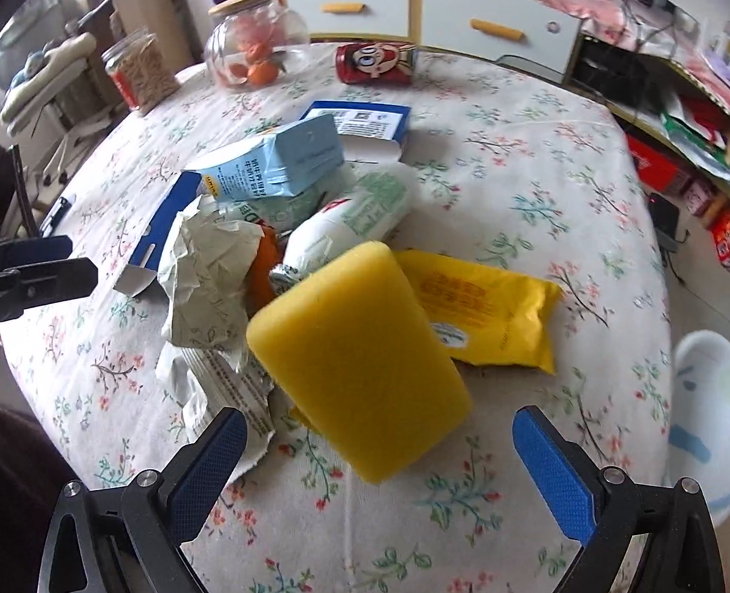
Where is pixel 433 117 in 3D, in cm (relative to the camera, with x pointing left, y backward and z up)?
(-6.2, -26.2, 17.1)

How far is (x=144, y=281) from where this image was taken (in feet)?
0.514

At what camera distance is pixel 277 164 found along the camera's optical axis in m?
0.147

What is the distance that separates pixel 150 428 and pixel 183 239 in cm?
12.3

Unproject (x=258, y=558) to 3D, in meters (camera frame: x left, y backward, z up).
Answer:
(0.059, -0.119, -0.136)

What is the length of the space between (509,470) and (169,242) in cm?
20.5

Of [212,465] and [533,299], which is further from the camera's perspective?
[533,299]

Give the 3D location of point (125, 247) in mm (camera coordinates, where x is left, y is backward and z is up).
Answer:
(210, -220, 47)

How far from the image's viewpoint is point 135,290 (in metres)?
0.176

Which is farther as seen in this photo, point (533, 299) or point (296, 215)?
point (296, 215)

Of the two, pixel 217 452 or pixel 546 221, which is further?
pixel 546 221

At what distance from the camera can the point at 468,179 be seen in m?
0.221

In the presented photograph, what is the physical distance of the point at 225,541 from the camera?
123mm

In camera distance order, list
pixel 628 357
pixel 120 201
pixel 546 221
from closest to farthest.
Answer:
1. pixel 628 357
2. pixel 546 221
3. pixel 120 201

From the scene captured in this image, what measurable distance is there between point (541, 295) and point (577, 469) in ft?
0.386

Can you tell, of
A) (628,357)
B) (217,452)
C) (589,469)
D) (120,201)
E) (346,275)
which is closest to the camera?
(589,469)

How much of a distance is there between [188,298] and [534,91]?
1.345ft

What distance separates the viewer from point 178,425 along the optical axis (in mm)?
157

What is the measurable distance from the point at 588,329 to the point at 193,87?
1.860 ft

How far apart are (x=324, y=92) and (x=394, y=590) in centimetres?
41.8

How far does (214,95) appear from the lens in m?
0.326

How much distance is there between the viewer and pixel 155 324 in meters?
0.188

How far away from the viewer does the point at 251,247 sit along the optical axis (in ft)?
0.487
